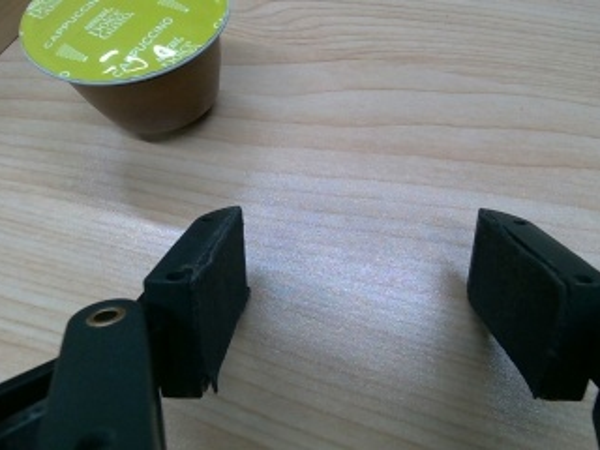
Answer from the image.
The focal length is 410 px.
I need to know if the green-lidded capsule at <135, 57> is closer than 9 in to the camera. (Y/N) Y
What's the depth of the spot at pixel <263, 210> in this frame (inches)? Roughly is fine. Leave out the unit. 5
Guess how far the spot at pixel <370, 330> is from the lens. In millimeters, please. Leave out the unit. 101
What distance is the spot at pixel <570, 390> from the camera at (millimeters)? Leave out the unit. 64
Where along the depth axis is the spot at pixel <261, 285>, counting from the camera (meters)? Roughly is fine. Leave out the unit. 0.11
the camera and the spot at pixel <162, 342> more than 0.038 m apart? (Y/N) Y
